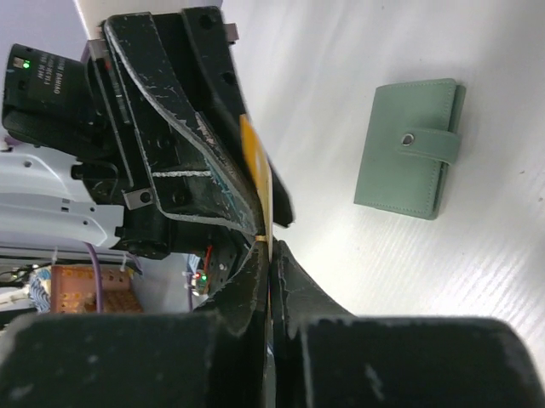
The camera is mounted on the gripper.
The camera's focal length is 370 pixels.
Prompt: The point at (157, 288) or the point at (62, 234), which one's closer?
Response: point at (62, 234)

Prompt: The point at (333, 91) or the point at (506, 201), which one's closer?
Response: point at (506, 201)

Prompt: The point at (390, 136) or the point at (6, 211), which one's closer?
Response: point at (390, 136)

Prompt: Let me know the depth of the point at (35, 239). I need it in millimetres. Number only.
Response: 751

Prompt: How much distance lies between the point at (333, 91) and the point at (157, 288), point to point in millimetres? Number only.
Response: 551

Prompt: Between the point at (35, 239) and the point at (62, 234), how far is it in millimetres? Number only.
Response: 395

